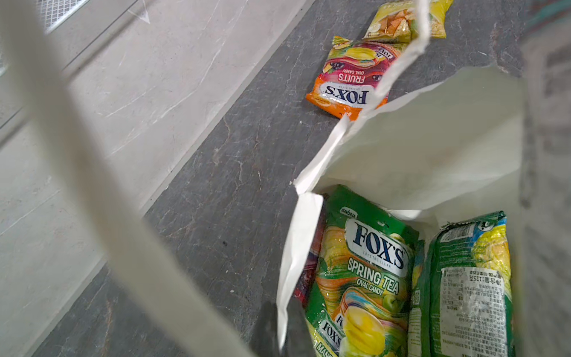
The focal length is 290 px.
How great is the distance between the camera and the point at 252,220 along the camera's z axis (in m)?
0.433

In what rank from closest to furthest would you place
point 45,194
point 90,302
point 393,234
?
1. point 393,234
2. point 45,194
3. point 90,302

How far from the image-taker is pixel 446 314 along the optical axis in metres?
0.199

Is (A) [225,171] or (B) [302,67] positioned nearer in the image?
(A) [225,171]

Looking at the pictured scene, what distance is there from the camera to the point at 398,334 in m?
0.217

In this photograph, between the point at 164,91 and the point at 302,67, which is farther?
the point at 302,67

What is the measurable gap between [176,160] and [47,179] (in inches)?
7.55

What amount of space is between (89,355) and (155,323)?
0.351 feet

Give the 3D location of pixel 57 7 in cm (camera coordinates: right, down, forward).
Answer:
(-22.5, -15.8, 26.8)

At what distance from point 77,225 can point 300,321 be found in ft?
1.656

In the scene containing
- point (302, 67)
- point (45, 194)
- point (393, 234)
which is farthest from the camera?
point (302, 67)

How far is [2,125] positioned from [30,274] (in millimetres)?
213

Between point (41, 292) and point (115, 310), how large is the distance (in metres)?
0.129

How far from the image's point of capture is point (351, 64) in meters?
0.467

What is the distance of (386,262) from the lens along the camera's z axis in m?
0.229

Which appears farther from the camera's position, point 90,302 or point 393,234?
point 90,302

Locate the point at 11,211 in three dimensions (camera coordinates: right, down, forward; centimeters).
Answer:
(-36.7, 4.0, 38.3)

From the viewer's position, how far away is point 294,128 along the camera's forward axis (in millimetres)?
489

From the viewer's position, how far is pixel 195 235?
1.484ft

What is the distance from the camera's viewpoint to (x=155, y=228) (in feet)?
1.586

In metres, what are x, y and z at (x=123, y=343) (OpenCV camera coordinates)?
(-0.224, 0.210, 0.409)

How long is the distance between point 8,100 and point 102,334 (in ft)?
1.043

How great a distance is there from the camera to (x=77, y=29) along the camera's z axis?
362 mm
